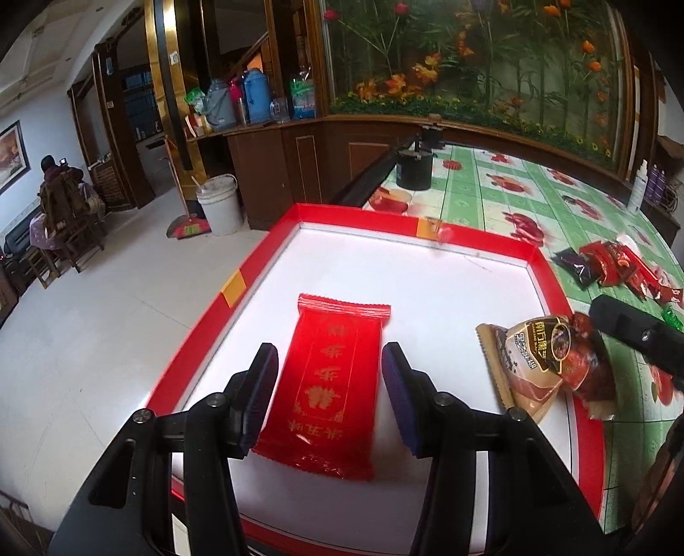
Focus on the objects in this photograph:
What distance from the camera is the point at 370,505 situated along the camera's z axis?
96mm

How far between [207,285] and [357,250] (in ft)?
4.553

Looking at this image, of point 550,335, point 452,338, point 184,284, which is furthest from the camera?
point 184,284

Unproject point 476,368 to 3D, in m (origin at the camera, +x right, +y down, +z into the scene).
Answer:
(0.097, 0.058, 0.148)

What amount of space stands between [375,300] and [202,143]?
200.4cm

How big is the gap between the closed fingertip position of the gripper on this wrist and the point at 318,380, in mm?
20

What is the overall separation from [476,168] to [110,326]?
194.0 centimetres

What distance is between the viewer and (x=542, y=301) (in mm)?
181

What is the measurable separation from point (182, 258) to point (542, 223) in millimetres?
1941

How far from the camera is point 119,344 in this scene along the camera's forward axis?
1129mm

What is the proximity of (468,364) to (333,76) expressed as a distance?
1553 mm

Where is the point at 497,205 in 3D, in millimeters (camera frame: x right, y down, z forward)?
(257, -114, 331)

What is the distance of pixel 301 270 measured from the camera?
22.8 centimetres

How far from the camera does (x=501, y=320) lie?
0.175 m

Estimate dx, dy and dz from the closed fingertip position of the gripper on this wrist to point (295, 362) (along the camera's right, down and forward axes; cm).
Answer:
(-1.9, 1.1, 1.2)

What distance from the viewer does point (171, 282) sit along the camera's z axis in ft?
4.895

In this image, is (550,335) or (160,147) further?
(160,147)

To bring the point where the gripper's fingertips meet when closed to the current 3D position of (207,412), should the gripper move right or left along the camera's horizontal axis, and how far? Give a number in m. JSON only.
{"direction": "left", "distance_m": 0.037}

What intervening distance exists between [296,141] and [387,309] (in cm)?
140.8

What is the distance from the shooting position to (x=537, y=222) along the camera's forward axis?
0.291 m

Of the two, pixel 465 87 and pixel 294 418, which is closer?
pixel 294 418

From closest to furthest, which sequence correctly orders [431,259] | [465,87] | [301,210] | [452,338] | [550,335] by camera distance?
[550,335], [452,338], [431,259], [301,210], [465,87]

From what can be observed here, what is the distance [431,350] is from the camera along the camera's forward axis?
0.533 ft

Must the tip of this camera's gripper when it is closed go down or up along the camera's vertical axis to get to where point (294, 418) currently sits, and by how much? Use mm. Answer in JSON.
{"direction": "down", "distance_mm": 35}

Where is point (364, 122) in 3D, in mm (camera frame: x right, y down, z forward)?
(184, -828, 1204)

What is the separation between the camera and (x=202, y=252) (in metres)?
1.690

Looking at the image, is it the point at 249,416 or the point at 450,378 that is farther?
the point at 450,378
